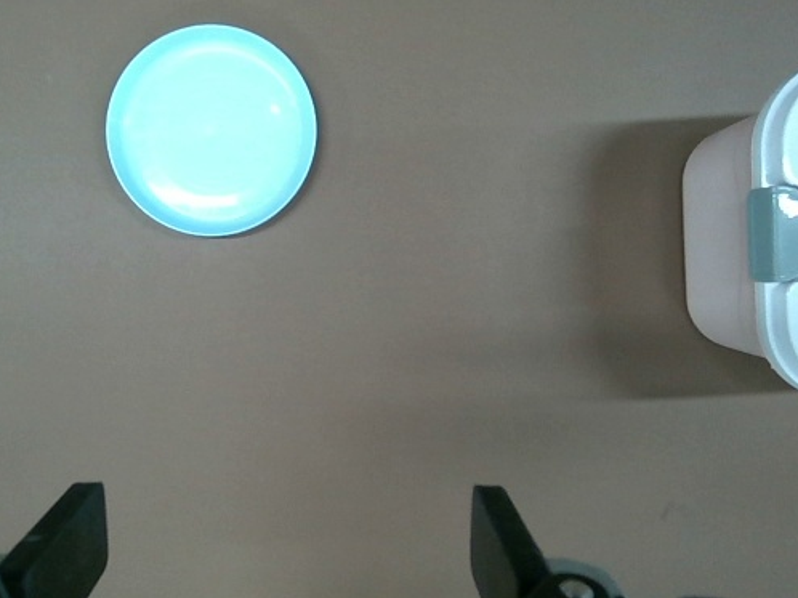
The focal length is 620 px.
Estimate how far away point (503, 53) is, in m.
0.565
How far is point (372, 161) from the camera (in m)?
0.566
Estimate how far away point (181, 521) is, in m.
0.574
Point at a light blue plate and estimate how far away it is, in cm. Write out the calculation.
Position in the image: (210, 125)
Edges: (137, 56), (285, 205)
Apparent span = √((285 - 137)² + (205 - 56)²) = 210 px
True span ≈ 18.5 cm
Depth = focal length × true span / apparent span = 620 × 18.5 / 210 = 54.6 cm
